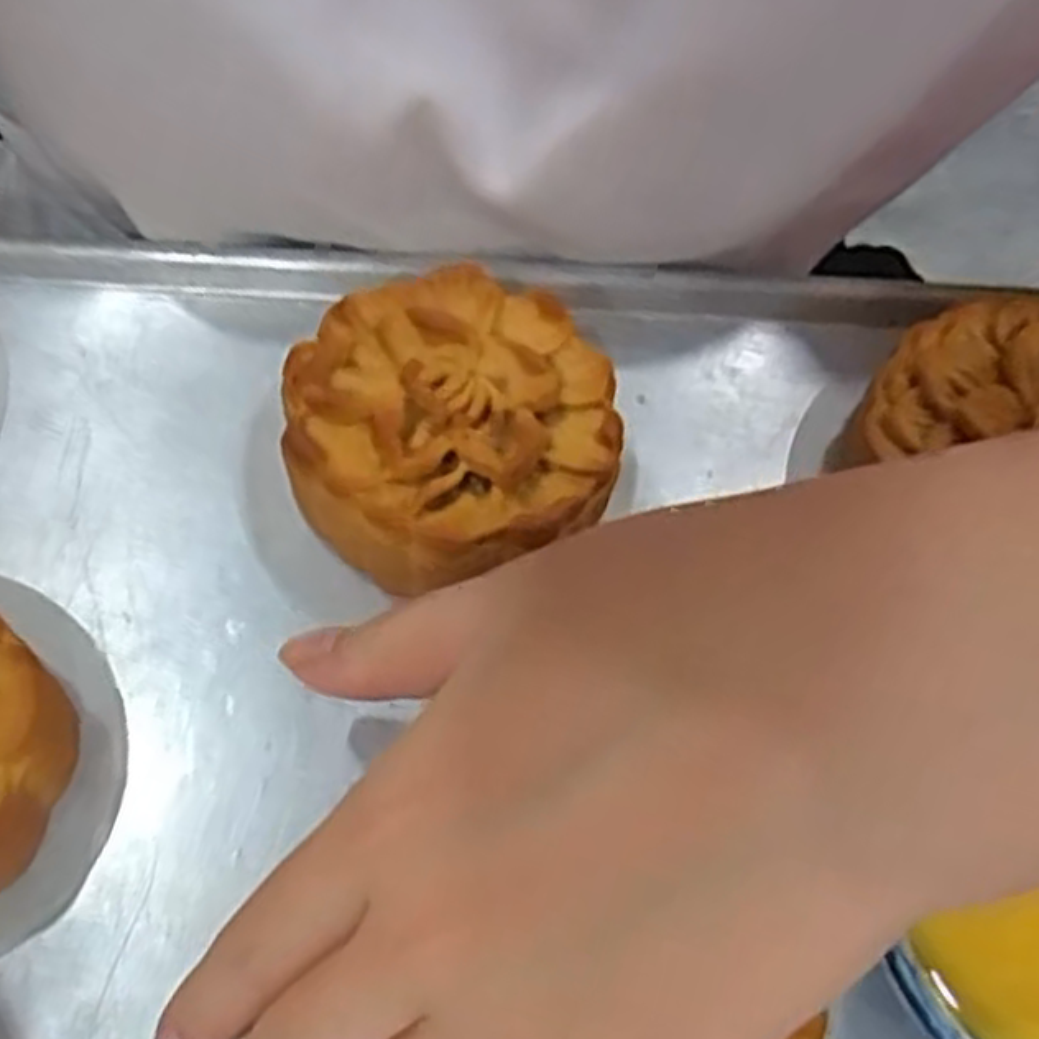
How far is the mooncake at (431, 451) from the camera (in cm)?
26.1
